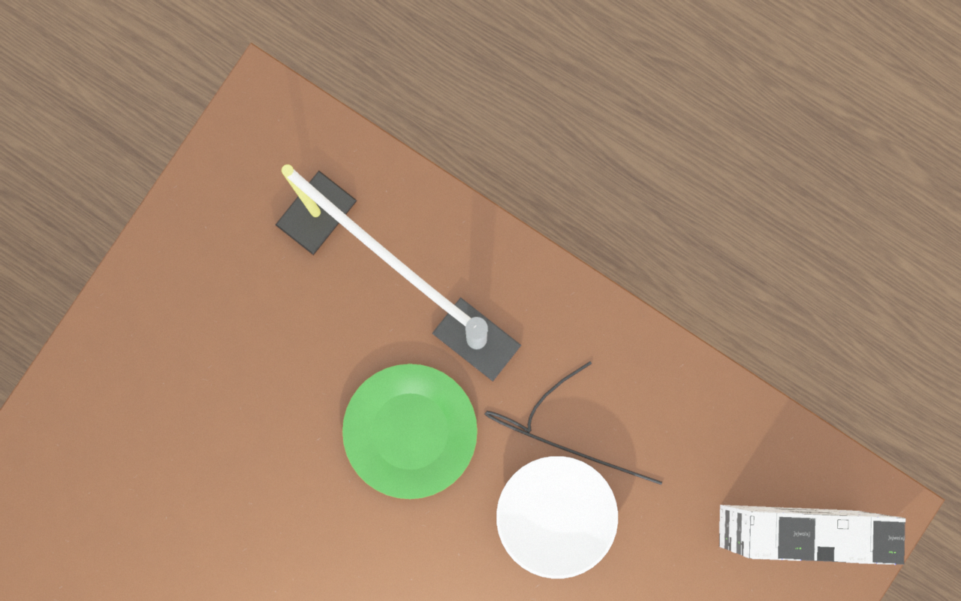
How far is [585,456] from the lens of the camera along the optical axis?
2594mm

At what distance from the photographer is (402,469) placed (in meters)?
2.593

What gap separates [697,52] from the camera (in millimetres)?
3568

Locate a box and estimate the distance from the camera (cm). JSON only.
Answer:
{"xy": [812, 534], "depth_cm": 230.1}

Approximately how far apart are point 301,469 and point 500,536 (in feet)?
0.961

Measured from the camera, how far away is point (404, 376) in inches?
102.16

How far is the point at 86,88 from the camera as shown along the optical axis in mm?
3561

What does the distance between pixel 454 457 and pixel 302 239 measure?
370mm

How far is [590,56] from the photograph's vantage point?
3.567 meters

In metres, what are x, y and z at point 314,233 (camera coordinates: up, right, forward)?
(0.094, -0.231, 2.609)

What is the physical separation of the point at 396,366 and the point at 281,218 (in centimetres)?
26.1

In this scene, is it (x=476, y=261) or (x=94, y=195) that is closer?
(x=476, y=261)

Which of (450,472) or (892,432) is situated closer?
(450,472)

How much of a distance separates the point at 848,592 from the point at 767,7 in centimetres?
138.2

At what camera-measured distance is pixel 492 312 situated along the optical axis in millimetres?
2615

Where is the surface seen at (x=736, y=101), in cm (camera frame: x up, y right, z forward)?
(37.9, 48.8, 356.1)

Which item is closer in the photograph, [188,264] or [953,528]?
[188,264]

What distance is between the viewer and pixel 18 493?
2.594 meters
